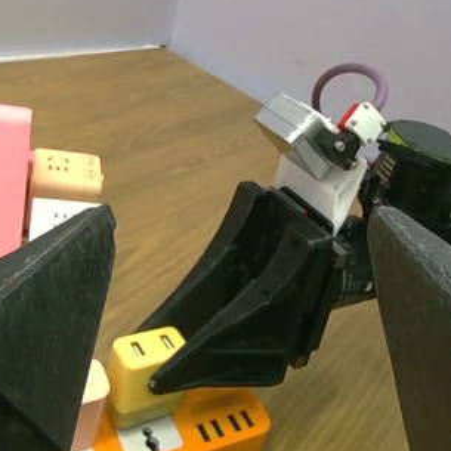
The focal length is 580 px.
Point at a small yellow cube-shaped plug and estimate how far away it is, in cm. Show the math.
Position in the image: (139, 354)
Edges: (145, 332), (148, 421)
Size in the image = sqrt((148 - 145)^2 + (421 - 332)^2) = 89 px
Actual size: about 5.2 cm
Depth = focal length * actual size / size in the image = 580 * 5.2 / 89 = 33.9 cm
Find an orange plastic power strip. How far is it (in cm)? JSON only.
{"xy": [222, 423], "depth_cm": 35.1}
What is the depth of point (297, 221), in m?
0.328
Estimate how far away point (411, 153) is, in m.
0.347
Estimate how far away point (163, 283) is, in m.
0.489
